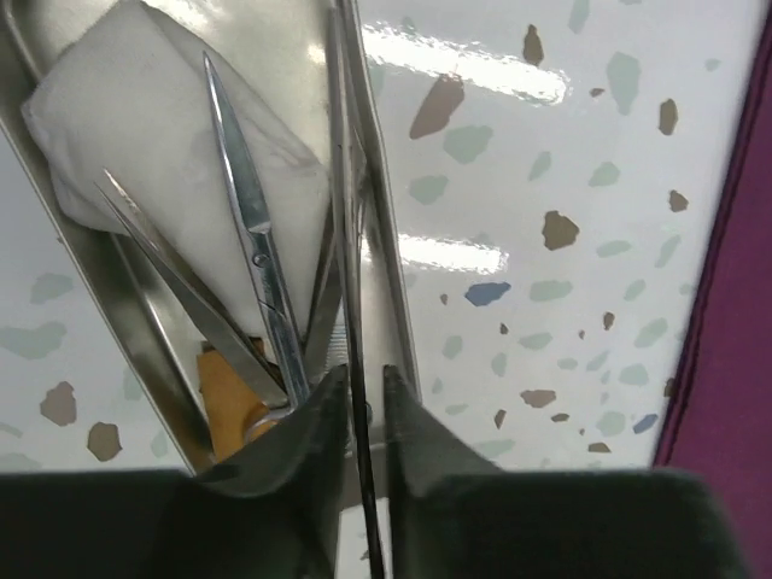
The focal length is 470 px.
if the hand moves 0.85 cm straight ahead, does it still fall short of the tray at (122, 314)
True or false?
True
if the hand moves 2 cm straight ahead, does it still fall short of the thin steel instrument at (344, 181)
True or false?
True
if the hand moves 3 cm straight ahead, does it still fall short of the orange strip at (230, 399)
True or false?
False
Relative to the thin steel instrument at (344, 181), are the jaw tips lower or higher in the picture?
The jaw tips are lower in the picture.
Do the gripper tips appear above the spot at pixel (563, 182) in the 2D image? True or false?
False.
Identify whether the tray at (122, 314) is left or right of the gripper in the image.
Left, judging by the image.
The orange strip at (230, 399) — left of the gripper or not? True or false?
True
